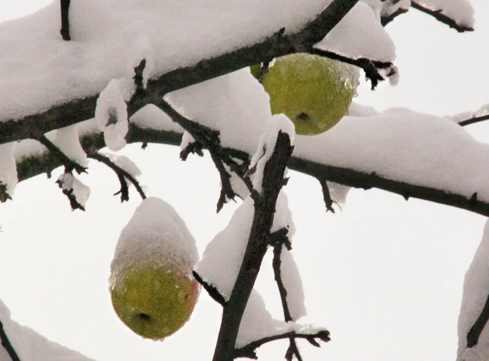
Let me know whether the thin twig at (214, 150) is farther from the camera than 24 centimeters. yes
Depth of the snow cap at (155, 240) from the viewer, in centimetres? Roughly is fine. Just the number. 64
what depth is the point at (284, 12) at
Report lengths in centimetres. Roughly is fine. Just the number. 52
Could you tell me how far apart the snow cap at (155, 240) and the thin twig at (214, 150) really are, in centimetres? Roughly is fine. Just the number. 11
How far apart, point to point, are the point at (137, 244) and the point at (73, 83), in centimetres? Roughly is fine. Just the number. 18
